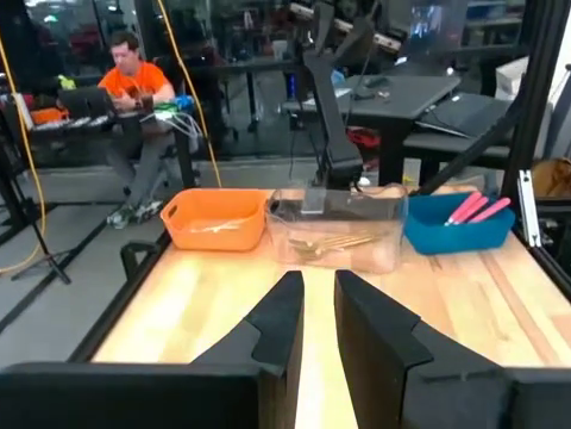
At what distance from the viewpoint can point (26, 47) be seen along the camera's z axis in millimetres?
3373

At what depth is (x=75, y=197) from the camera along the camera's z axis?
3.270 metres

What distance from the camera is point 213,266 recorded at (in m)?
0.743

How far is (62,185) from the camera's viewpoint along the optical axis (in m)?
3.515

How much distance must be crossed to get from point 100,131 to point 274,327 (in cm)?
236.0

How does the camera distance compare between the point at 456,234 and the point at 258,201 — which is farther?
the point at 258,201

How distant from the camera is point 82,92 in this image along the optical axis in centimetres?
222.2

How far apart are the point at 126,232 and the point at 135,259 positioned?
82.19 inches

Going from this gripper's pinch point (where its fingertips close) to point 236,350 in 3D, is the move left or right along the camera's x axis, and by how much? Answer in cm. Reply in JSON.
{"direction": "left", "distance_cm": 1.7}

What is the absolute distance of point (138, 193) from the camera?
289.4 centimetres

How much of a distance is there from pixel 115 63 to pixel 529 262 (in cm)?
263.0

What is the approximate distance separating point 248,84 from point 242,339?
3.688m

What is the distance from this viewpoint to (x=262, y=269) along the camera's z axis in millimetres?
721

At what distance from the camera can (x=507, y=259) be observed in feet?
2.304

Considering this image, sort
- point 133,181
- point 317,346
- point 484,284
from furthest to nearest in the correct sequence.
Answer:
point 133,181, point 484,284, point 317,346

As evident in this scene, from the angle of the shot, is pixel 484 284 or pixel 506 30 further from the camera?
pixel 506 30

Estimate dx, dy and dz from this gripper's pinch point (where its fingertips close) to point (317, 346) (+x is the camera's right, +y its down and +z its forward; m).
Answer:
(0.036, 0.168, 0.439)

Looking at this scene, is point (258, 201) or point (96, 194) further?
point (96, 194)

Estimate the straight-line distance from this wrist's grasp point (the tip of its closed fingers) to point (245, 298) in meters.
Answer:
0.562

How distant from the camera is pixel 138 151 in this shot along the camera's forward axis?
2.908m

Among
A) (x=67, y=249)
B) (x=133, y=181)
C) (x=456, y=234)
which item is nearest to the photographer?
(x=456, y=234)

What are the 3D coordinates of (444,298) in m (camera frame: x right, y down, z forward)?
(0.255, 0.135, 0.618)

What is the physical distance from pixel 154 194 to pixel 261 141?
1.193 metres

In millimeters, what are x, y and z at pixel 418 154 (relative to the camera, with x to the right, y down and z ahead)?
(388, -176, 1134)

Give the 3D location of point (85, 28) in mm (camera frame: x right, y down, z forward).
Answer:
(-1755, -1629, 3328)

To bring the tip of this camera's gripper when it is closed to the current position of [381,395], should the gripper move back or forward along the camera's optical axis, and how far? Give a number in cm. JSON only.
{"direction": "back", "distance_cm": 4.0}

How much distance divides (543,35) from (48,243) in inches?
112.86
